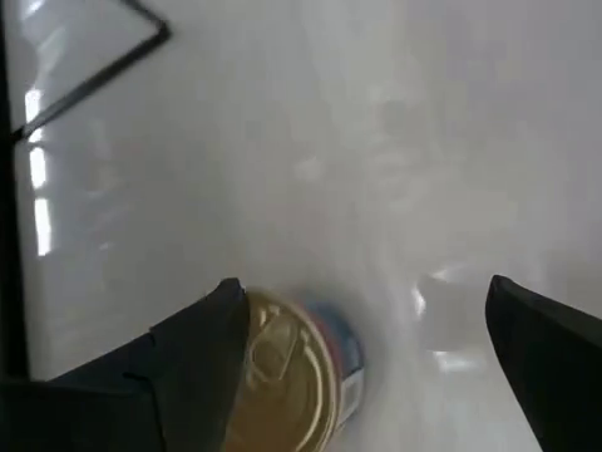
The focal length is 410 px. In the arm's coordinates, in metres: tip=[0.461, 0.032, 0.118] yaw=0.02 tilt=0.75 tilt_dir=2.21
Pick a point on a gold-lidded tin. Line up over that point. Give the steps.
Gold-lidded tin: at (291, 412)
Spot straight below the gripper: (450, 314)
Gap right in the image ≈ -0.062 m
Gap up in the image ≈ -0.042 m
Image right, in the arm's axes = (cos(yaw), sin(yaw)) = (cos(0.02), sin(0.02)) = (1.000, 0.020)
Image up, in the arm's axes = (-sin(yaw), cos(yaw)) = (-0.020, 1.000)
Move = gap right × image right + gap up × image up = -0.062 × (1.000, 0.020) + (-0.042) × (-0.020, 1.000) = (-0.061, -0.043) m
Goal = tip + move = (0.461, 0.032) + (-0.061, -0.043) = (0.400, -0.011) m
Distance to move = √((-0.061)² + (-0.043)²) = 0.075 m
Lined up already (within 0.02 m)? 0.075 ≥ 0.02, so no
